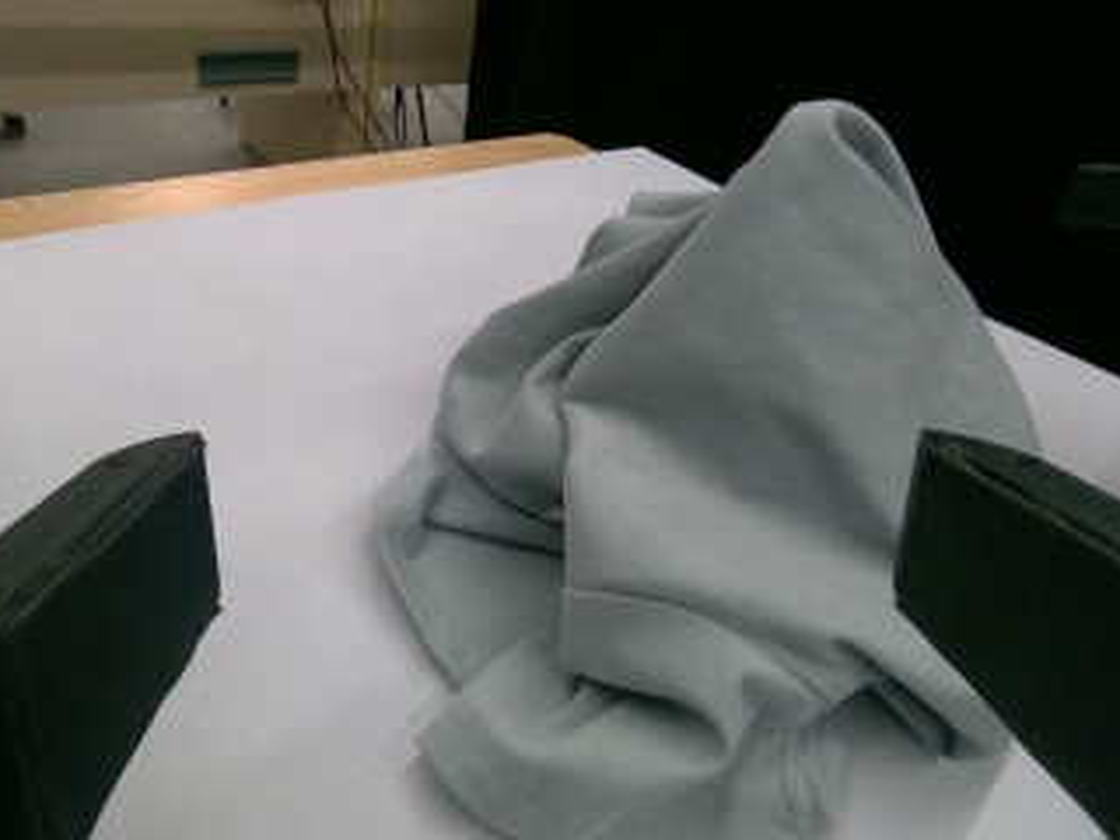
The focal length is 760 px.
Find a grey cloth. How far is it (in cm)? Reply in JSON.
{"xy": [642, 502], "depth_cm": 22.8}
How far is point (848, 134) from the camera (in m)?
0.226
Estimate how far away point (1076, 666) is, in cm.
6.8
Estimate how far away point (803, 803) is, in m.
0.220
